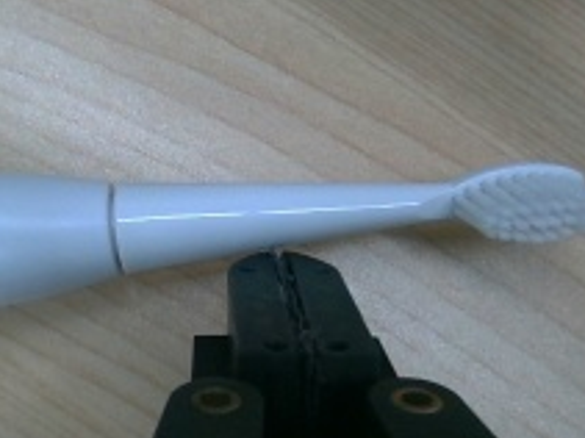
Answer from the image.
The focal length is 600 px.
- camera-nearest of the point at [42, 223] and the point at [528, 281]: point at [42, 223]
- camera-nearest of the point at [336, 356] and the point at [123, 389]: point at [336, 356]
- camera-nearest of the point at [228, 267] and the point at [189, 408]: point at [189, 408]
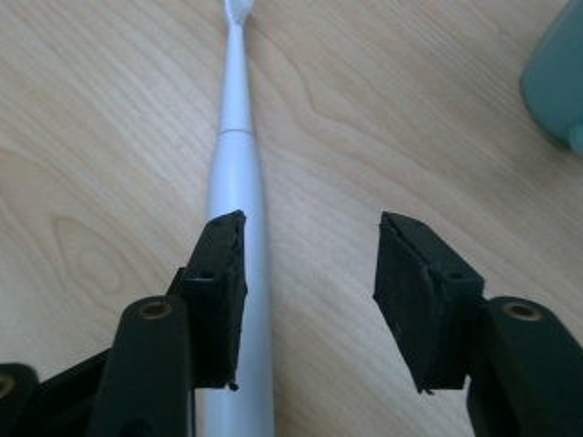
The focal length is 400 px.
- camera-nearest of the point at [458, 412] and the point at [450, 139]: point at [458, 412]
- camera-nearest of the point at [206, 334] and the toothbrush at [235, 155]: point at [206, 334]
- camera-nearest of the point at [71, 239] and the point at [243, 388]: point at [243, 388]
